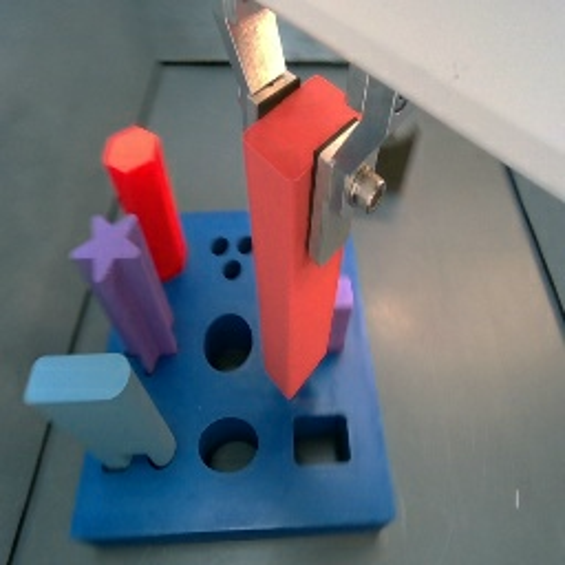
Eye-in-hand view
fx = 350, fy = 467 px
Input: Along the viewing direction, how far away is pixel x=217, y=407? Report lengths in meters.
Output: 0.277 m.
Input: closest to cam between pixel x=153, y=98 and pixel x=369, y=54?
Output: Pixel x=369, y=54.
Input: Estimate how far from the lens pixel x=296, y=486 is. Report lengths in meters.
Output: 0.251 m.
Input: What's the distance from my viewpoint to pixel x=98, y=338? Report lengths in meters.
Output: 0.359 m.
